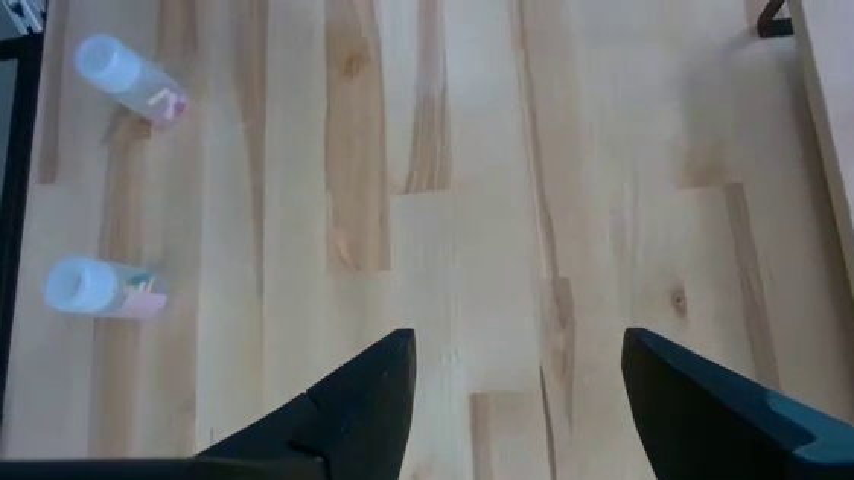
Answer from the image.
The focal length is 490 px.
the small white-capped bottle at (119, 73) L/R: left
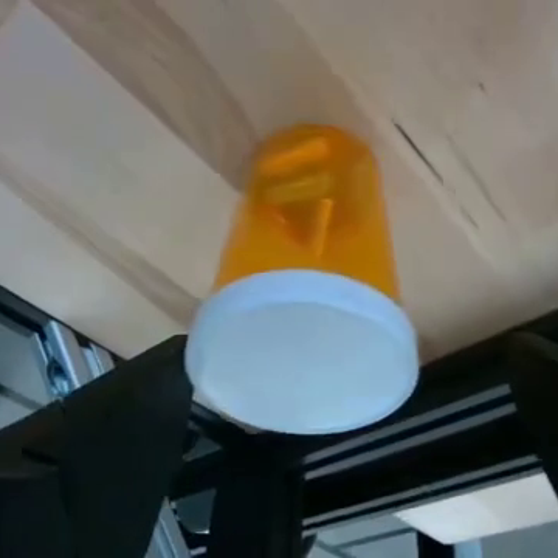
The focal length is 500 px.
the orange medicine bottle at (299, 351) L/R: left
